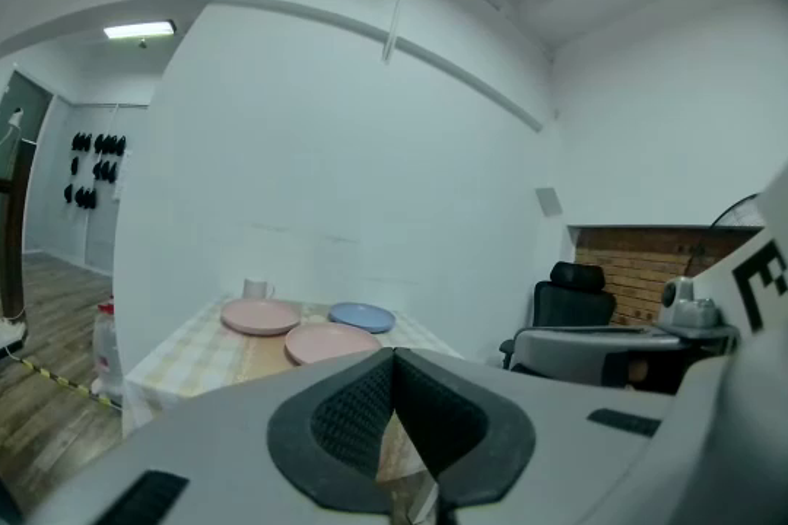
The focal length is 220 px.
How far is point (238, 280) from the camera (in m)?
0.78
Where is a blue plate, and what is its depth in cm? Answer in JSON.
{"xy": [369, 317], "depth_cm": 84.7}
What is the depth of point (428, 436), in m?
0.07
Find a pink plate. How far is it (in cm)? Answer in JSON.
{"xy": [311, 343], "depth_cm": 53.9}
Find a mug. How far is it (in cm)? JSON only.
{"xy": [256, 289], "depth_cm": 70.8}
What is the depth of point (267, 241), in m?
0.82
